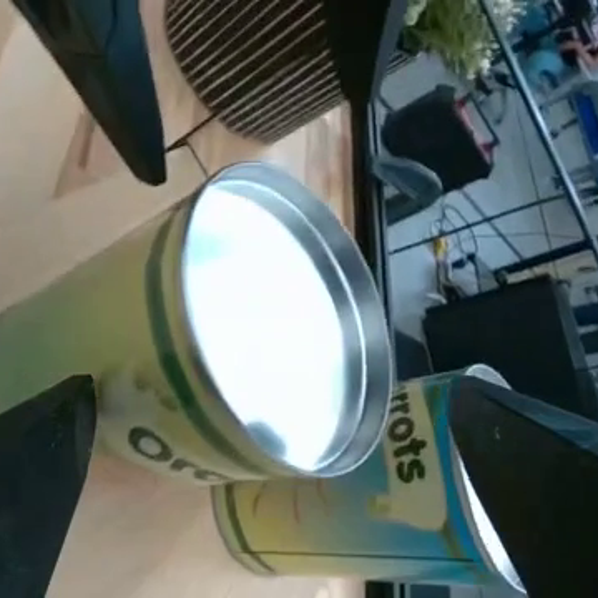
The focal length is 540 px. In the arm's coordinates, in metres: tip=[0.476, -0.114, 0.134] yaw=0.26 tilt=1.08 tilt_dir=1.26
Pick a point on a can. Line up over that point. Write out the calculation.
Can: pixel (218, 318)
Spot straight below the gripper: (278, 395)
Gap right in the image ~ -0.019 m
Gap up in the image ~ 0.011 m
Image right, in the arm's axes = (cos(yaw), sin(yaw)) = (cos(0.26), sin(0.26)) = (0.966, 0.257)
Image up, in the arm's axes = (-sin(yaw), cos(yaw)) = (-0.257, 0.966)
Move = gap right * image right + gap up * image up = -0.019 * (0.966, 0.257) + 0.011 * (-0.257, 0.966) = (-0.021, 0.006) m
Target = tip + move = (0.476, -0.114) + (-0.021, 0.006) = (0.455, -0.108) m
Distance to move = sqrt((-0.021)**2 + 0.006**2) = 0.022 m
Already lined up (within 0.02 m)? 0.022 >= 0.02, so no
